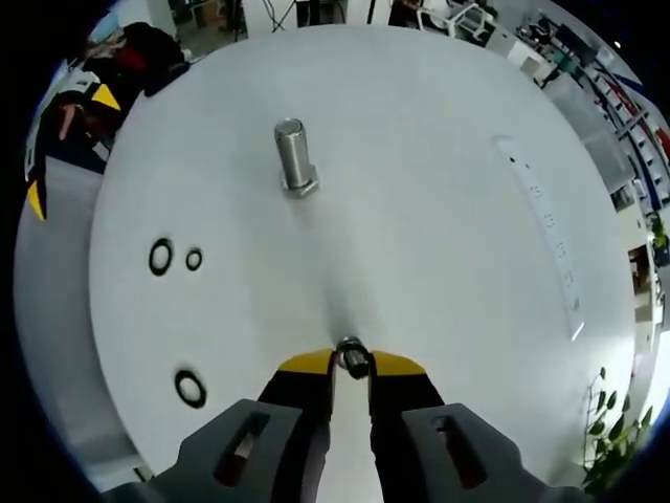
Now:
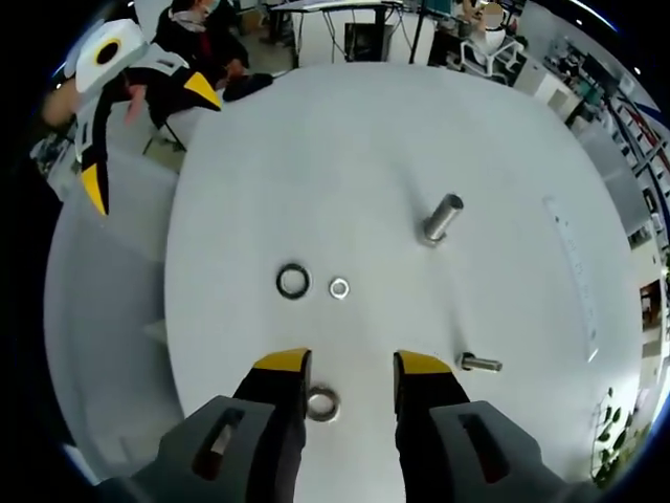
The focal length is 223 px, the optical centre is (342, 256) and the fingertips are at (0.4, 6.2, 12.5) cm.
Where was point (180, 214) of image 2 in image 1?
[100, 212]
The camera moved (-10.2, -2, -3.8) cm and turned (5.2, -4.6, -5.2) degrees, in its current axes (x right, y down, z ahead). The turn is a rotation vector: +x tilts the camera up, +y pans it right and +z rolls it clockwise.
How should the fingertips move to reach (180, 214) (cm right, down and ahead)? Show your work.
Same point in image 1: (100, 212)
Lens distortion: too large to triangulate
Estimated depth ≈ 23.0 cm
Right of the camera ≈ -21.1 cm
Down from the camera ≈ -5.5 cm
Offset = (right, down, depth) - fingertips = (-21.1, -5.5, 23.0) - (0.4, 6.2, 12.5) = (-21.5, -11.7, 10.5) cm
Is that point where the fingertips would close? no
